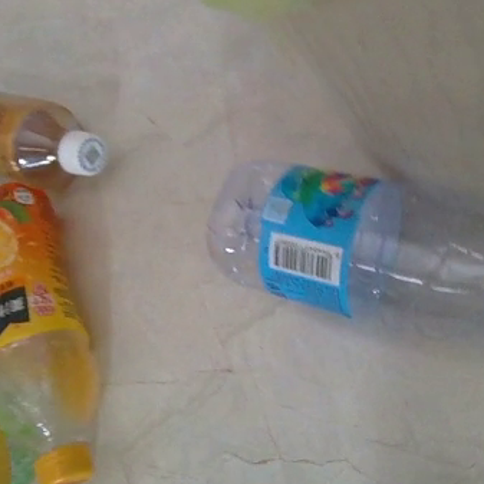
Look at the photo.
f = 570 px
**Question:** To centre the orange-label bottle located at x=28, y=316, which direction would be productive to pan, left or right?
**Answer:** Left

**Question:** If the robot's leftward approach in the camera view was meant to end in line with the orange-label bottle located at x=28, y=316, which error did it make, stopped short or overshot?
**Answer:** Stopped short

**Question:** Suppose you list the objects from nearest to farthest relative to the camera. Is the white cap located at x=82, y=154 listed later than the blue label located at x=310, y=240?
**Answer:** Yes

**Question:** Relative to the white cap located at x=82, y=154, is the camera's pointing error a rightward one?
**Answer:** Yes

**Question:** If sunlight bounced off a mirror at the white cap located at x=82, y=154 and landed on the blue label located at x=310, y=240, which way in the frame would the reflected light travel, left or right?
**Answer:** Right

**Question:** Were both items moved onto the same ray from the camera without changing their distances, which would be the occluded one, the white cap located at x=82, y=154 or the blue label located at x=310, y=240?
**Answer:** The white cap

